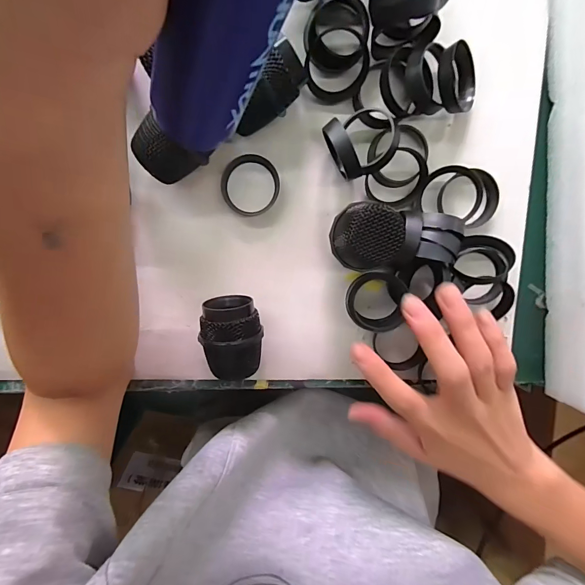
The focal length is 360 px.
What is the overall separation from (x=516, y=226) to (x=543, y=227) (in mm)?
23

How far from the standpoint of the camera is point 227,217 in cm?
28.7

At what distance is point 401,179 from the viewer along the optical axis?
0.29 metres

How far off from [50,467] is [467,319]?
263 mm

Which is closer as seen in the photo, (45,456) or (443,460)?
(45,456)

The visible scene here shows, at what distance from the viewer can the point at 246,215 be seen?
28.9 centimetres

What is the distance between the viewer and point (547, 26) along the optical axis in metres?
0.29

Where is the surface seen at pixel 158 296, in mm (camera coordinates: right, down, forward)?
(-114, 4, 293)

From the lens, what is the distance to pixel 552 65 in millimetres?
289

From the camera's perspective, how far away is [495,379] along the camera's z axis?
24.8 cm

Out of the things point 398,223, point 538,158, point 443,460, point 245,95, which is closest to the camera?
point 245,95

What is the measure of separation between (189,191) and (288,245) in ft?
0.29

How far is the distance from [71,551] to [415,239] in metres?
0.28

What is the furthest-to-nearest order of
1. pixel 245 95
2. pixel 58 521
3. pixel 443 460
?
pixel 443 460 → pixel 58 521 → pixel 245 95

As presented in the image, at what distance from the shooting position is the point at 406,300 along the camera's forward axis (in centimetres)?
24.1

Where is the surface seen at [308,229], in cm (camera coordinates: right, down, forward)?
(1.1, -4.9, 29.2)

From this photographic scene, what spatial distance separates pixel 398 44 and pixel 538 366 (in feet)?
0.92

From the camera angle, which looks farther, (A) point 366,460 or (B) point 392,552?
(A) point 366,460

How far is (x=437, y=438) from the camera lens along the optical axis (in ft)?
0.86

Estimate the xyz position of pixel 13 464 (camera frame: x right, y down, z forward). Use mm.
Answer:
(-156, 96, 182)

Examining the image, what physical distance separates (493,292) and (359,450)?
21.8cm

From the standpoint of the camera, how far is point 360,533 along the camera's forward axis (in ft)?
0.98

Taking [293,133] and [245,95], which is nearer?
[245,95]
